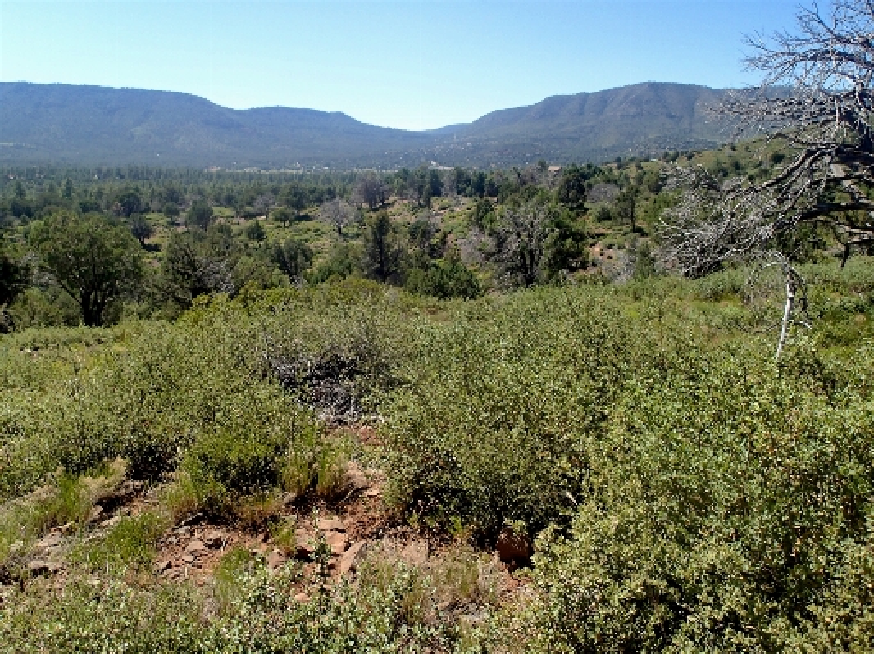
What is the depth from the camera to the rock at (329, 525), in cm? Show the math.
Edge pixels: (317, 523), (345, 525)
Real size across the view ≈ 25.1 cm
Apparent size = √((345 − 317)² + (525 − 523)²) = 28 px
Focal length ≈ 540 px
Depth = focal length × real size / apparent size = 540 × 25.1 / 28 = 484.1 cm
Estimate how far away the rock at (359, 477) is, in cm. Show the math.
Edge pixels: (356, 463), (356, 490)
Real size across the view ≈ 28.5 cm
Apparent size = 490 − 463 = 27 px
Depth = focal length × real size / apparent size = 540 × 28.5 / 27 = 570.0 cm
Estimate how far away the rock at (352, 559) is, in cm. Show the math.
Edge pixels: (360, 540), (340, 574)
Real size across the view ≈ 31.1 cm
Apparent size = √((360 − 340)² + (574 − 540)²) = 39 px
Depth = focal length × real size / apparent size = 540 × 31.1 / 39 = 430.6 cm
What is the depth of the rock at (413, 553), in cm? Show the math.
Edge pixels: (401, 553), (428, 553)
Real size across the view ≈ 21.8 cm
Apparent size = 428 − 401 = 27 px
Depth = focal length × real size / apparent size = 540 × 21.8 / 27 = 436.0 cm
